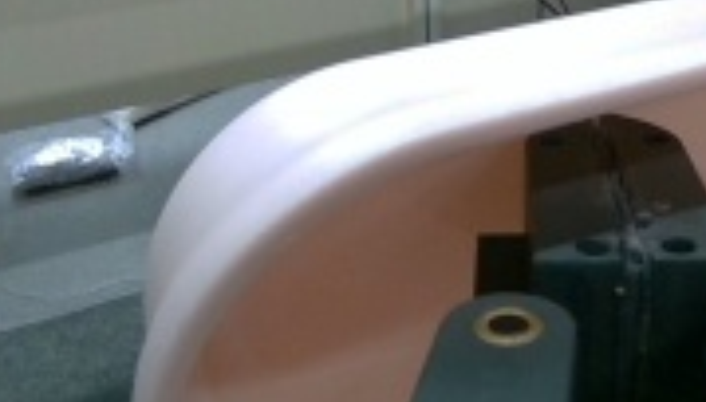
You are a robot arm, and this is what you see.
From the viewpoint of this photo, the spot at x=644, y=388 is 8 cm away.
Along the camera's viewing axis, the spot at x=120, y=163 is 204 cm out.
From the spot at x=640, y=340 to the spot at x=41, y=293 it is 170 cm.
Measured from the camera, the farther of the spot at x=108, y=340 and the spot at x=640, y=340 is the spot at x=108, y=340.
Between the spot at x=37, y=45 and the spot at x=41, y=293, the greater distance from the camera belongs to the spot at x=41, y=293.
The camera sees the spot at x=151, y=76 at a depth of 153 cm.
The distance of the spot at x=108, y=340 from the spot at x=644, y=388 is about 152 cm.
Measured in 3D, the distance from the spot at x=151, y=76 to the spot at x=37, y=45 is 18 cm.
